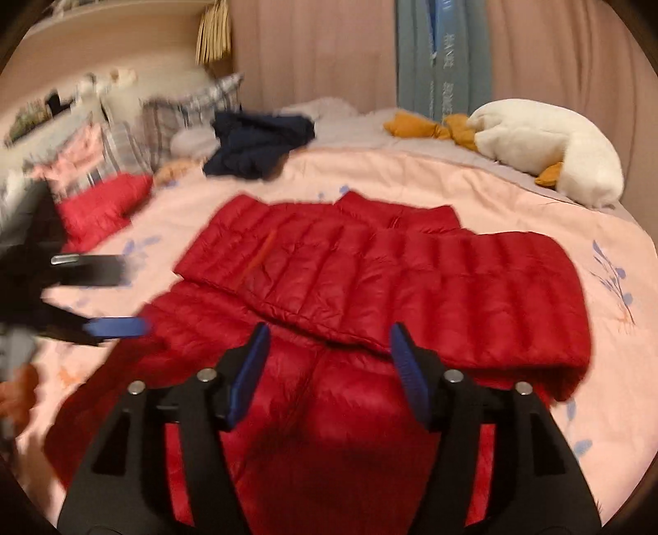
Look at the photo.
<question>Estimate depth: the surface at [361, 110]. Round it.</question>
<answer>114 cm</answer>
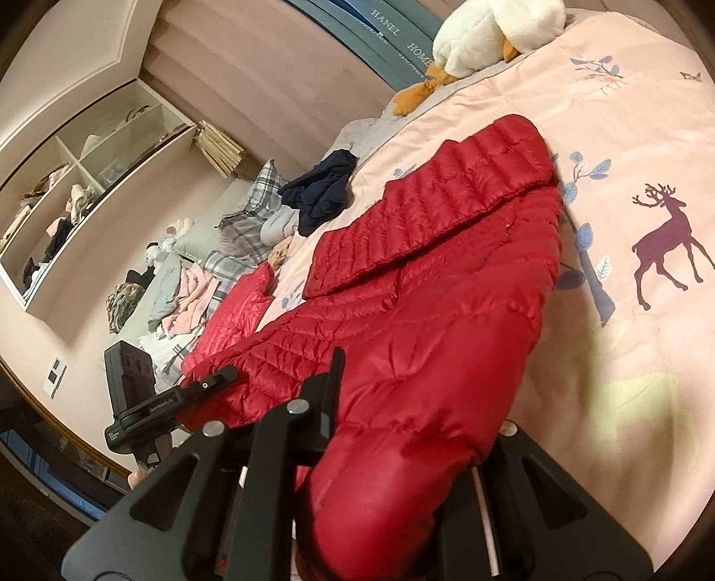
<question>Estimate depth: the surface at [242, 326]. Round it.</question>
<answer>78 cm</answer>
